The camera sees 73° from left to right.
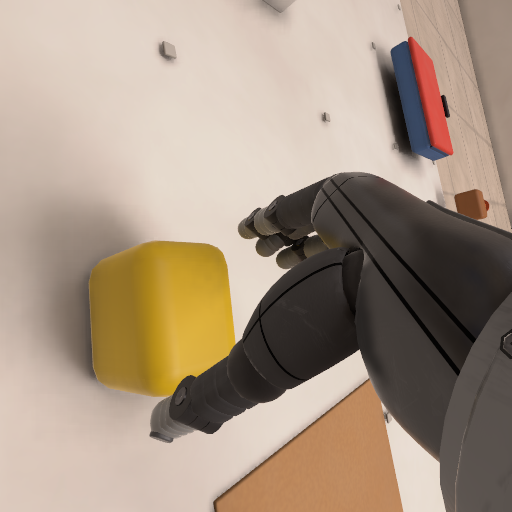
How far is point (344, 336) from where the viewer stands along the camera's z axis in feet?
0.251

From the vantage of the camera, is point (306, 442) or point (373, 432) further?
point (373, 432)

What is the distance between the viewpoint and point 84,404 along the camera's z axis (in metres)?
0.203

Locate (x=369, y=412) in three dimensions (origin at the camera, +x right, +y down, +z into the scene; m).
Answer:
(0.141, 0.194, 0.426)

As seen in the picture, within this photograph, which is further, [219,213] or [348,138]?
[348,138]

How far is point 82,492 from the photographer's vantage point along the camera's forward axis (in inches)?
7.64

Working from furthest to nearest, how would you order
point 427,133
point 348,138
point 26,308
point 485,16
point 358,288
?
point 485,16, point 427,133, point 348,138, point 26,308, point 358,288

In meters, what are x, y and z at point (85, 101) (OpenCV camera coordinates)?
(-0.118, -0.107, 0.236)

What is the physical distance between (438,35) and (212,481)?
1.723 metres

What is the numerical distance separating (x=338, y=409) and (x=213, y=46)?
40.5 cm

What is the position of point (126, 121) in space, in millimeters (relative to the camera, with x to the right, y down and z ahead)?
(-97, -101, 257)

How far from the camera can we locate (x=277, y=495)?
293mm

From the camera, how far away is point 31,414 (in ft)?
0.602

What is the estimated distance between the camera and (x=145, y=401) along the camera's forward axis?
0.752 ft

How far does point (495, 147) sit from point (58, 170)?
239.4cm

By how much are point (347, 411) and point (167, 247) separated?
1.053 feet

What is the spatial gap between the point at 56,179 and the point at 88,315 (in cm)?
8.7

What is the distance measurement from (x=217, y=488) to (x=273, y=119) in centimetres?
36.4

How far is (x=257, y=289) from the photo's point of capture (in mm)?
327

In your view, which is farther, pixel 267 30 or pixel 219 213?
pixel 267 30

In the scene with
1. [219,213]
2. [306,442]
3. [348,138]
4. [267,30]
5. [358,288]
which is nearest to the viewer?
[358,288]

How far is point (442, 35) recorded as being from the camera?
1.448 m

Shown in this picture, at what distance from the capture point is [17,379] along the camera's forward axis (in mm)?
182
